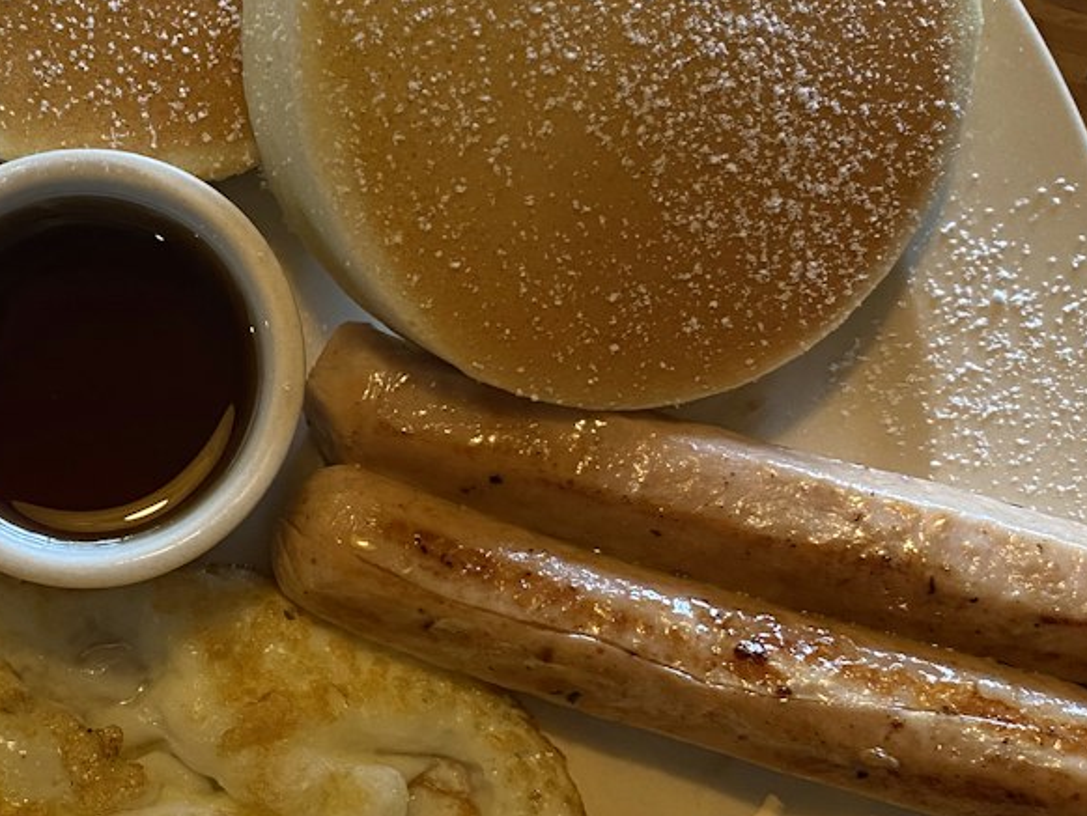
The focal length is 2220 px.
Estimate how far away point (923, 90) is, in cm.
33.3
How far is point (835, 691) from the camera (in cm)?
32.5
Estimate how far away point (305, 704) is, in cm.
34.1
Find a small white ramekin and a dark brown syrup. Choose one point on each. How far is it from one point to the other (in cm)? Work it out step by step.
Small white ramekin: pixel (266, 346), depth: about 33.2 cm
Dark brown syrup: pixel (86, 368), depth: about 34.8 cm
Gap in the image plane: about 2.8 cm
Depth gap = 34.8 - 33.2 = 1.6 cm
Total distance = sqrt(gap in the image plane^2 + depth gap^2) = sqrt(2.8^2 + 1.6^2) = 3.2 cm
